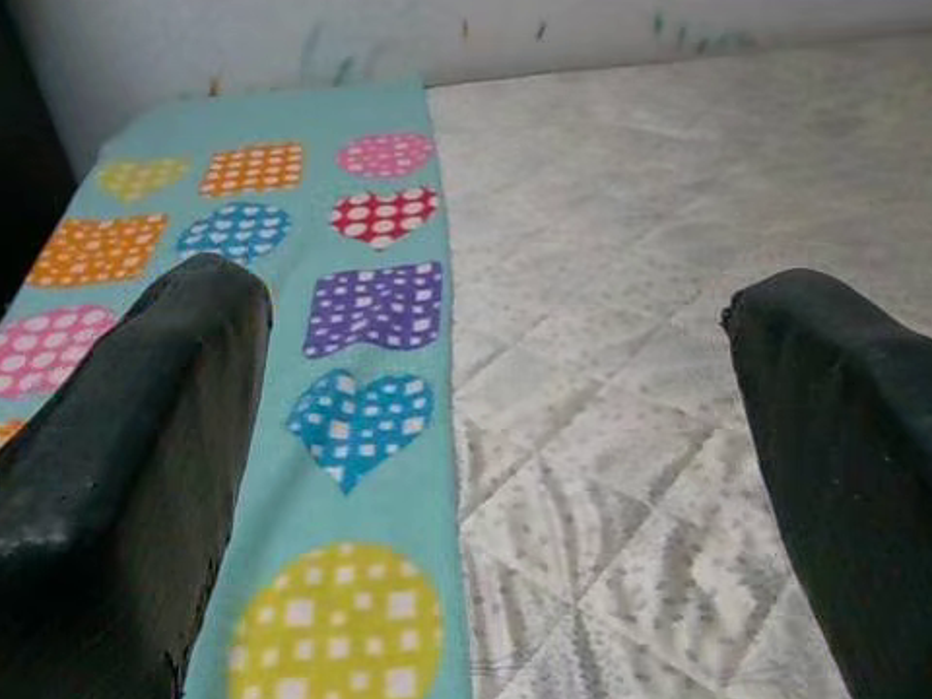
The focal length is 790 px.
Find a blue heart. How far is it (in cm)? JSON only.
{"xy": [350, 428], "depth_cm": 64.4}
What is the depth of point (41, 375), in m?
0.731
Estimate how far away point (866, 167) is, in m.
0.926
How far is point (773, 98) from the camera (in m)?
1.120
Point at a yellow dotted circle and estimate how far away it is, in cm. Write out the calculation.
Location: (332, 657)
Edges: (235, 640), (441, 640)
Apparent size = 441 - 235 = 206 px
Actual size ≈ 13.0 cm
Distance = focal length × actual size / apparent size = 790 × 13.0 / 206 = 49.9 cm
